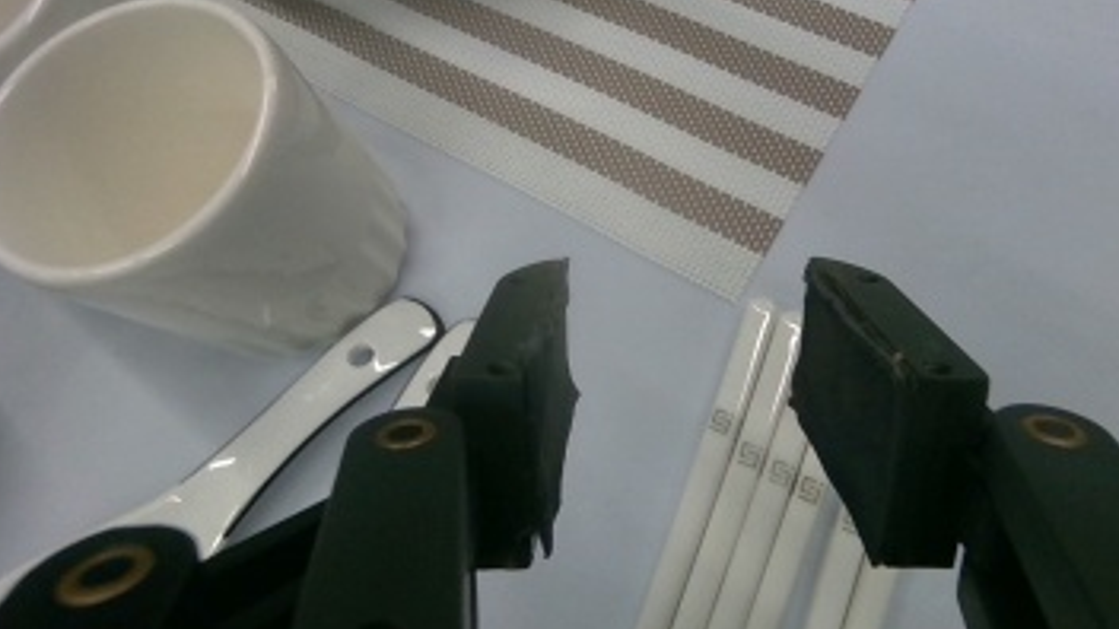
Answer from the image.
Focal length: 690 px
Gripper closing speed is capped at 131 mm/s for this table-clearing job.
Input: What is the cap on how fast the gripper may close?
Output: 131 mm/s
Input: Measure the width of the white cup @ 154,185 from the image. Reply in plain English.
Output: The white cup @ 154,185 is approximately 56 millimetres in width.
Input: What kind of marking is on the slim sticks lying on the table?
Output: Each visible marking is a small, dark, square-shaped spiral or key-like design.
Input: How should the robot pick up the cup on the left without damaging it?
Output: Grip it gently but securely by its sides, since it looks smooth and could chip or slip.
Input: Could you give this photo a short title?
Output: Gripper Over a Table Setting
